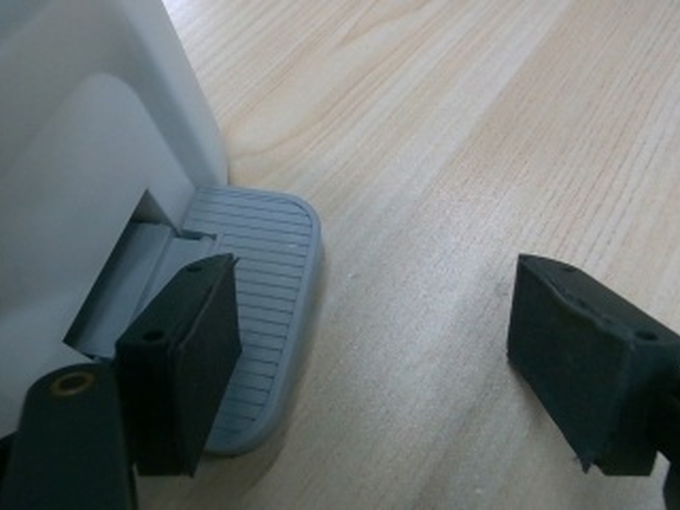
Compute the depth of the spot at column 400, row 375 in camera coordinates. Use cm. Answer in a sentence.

The picture puts the spot at column 400, row 375 at a depth of 11.1 cm.

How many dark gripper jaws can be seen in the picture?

There are two dark gripper jaws.

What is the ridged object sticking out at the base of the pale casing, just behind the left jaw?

It is a grey, rounded foot pedal with ribs across its top.

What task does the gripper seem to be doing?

It seems to be moving in to press or grip the grey pedal of a pale bin-like object.

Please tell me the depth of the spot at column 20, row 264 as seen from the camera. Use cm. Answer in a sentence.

From the viewpoint of this photo, the spot at column 20, row 264 is 8.6 cm away.

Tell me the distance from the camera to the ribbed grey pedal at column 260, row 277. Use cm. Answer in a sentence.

From where the picture was taken, the ribbed grey pedal at column 260, row 277 is about 12.2 cm away.

